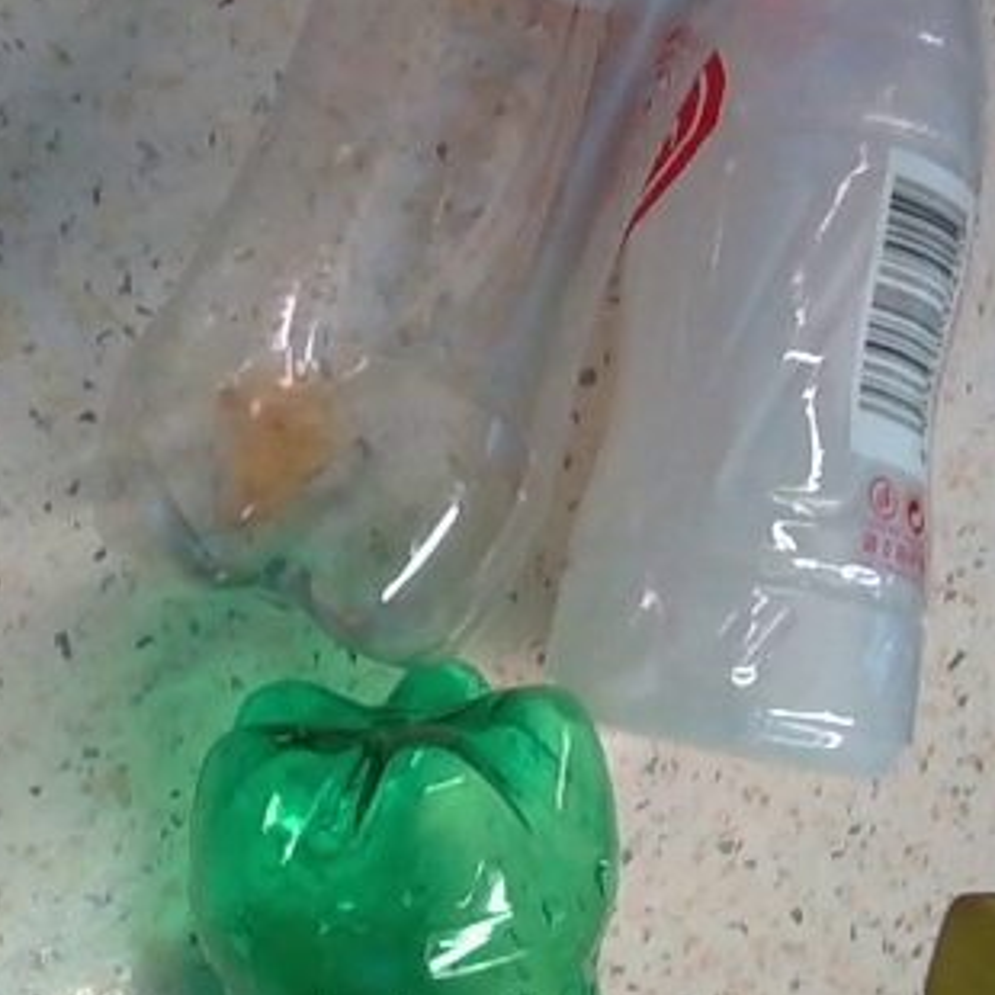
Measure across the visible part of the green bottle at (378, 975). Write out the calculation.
Physical size ≈ 5.1 cm
Edges: (224, 983), (596, 964)
Size in pixels = √((596 − 224)² + (983 − 964)²) = 372 px
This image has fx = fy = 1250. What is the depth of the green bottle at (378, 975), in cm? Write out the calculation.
Depth = focal length × physical size / size in pixels = 1250 × 5.1 / 372 = 17.1 cm
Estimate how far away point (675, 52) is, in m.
0.18
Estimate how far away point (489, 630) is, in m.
0.22
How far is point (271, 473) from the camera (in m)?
0.17
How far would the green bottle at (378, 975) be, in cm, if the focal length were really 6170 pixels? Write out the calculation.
Depth = focal length × physical size / size in pixels = 6170 × 5.1 / 372 = 84.6 cm
